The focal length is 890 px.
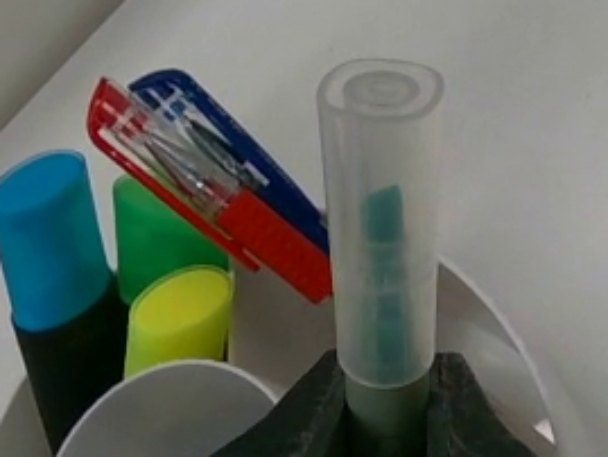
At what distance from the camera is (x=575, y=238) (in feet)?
0.910

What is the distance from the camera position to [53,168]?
200 millimetres

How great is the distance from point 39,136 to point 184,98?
0.739 feet

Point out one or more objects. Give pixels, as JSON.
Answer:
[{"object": "translucent grey pen", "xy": [383, 234]}]

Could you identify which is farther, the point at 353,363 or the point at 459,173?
the point at 459,173

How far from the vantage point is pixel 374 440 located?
117 millimetres

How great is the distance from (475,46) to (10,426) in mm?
201

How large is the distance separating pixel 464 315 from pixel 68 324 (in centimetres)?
8.9

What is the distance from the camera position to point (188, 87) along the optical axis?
201 mm

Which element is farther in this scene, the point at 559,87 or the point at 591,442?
the point at 559,87

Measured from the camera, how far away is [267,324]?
0.677 ft

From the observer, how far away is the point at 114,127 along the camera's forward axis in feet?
0.633

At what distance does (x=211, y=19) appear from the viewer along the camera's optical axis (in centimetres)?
38.7

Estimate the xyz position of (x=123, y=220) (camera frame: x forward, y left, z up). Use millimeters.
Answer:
(208, 40, 2)

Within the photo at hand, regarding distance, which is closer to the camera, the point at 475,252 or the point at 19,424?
the point at 19,424

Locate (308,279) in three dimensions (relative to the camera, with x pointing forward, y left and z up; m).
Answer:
(0.199, -0.001, -0.011)

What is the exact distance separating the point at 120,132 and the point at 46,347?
53 millimetres

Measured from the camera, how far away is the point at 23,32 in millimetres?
402
